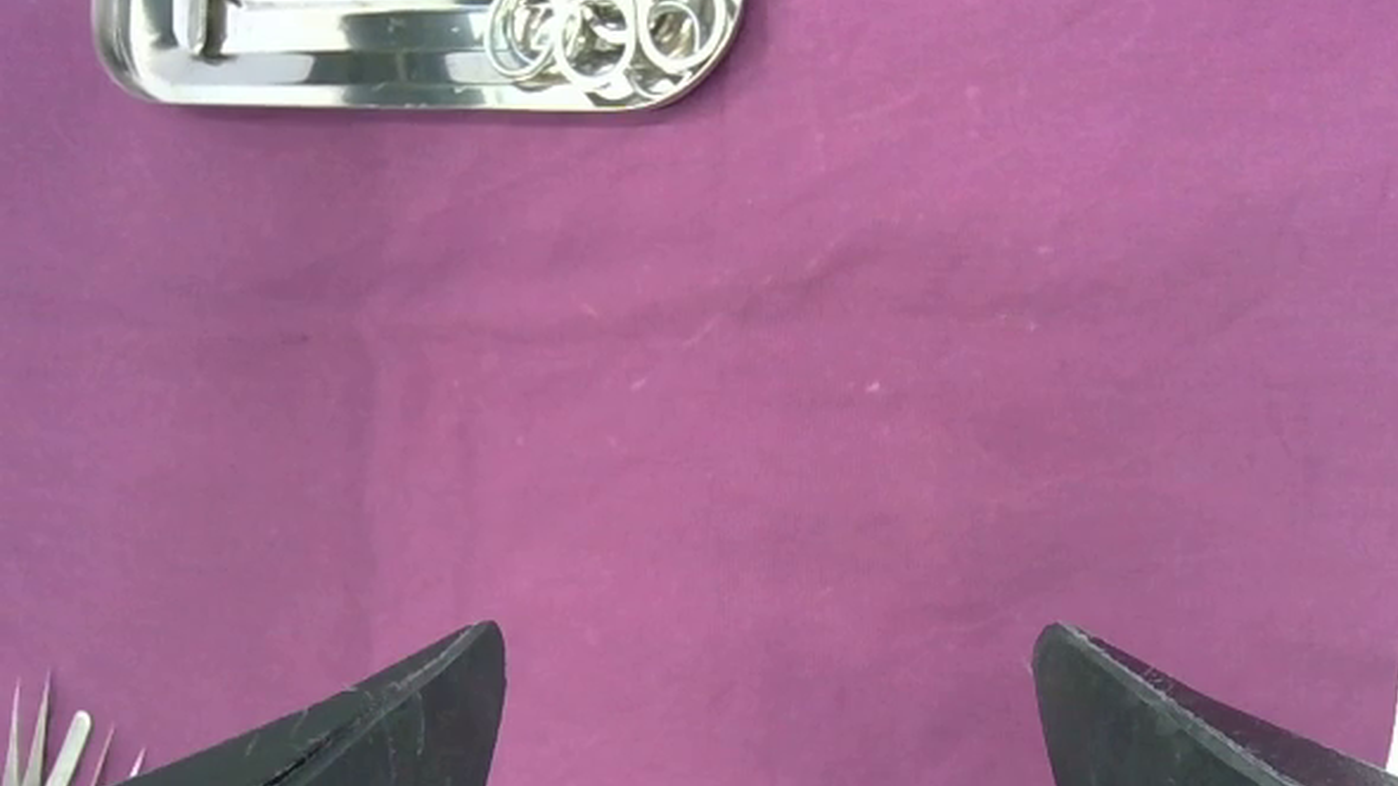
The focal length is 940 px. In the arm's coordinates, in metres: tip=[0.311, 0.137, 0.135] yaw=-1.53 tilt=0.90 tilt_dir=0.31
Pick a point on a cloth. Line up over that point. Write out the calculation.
Cloth: at (1003, 313)
Going straight down, the gripper lands at: (910, 592)
Offset right in the picture ~ 0.025 m
Offset up in the picture ~ 0.076 m
Picture right, in the arm's axes = (cos(yaw), sin(yaw)) = (cos(-1.53), sin(-1.53)) = (0.041, -0.999)
Picture up, in the arm's axes = (-sin(yaw), cos(yaw)) = (0.999, 0.041)
Move = offset right * picture right + offset up * picture up = 0.025 * (0.041, -0.999) + 0.076 * (0.999, 0.041) = (0.077, -0.022) m
Target = tip + move = (0.311, 0.137) + (0.077, -0.022) = (0.388, 0.115) m
Length of the move = sqrt(0.077**2 + (-0.022)**2) = 0.080 m
Lined up already (within 0.02 m)? 0.080 >= 0.02, so no
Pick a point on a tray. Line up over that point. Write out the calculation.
Tray: at (228, 29)
Going straight down, the gripper lands at: (910, 592)
Offset right in the picture ~ -0.232 m
Offset up in the picture ~ 0.190 m
Picture right, in the arm's axes = (cos(yaw), sin(yaw)) = (cos(-1.53), sin(-1.53)) = (0.041, -0.999)
Picture up, in the arm's axes = (-sin(yaw), cos(yaw)) = (0.999, 0.041)
Move = offset right * picture right + offset up * picture up = -0.232 * (0.041, -0.999) + 0.190 * (0.999, 0.041) = (0.180, 0.240) m
Target = tip + move = (0.311, 0.137) + (0.180, 0.240) = (0.491, 0.377) m
Length of the move = sqrt(0.180**2 + 0.240**2) = 0.300 m
Lined up already (within 0.02 m)? 0.300 >= 0.02, so no
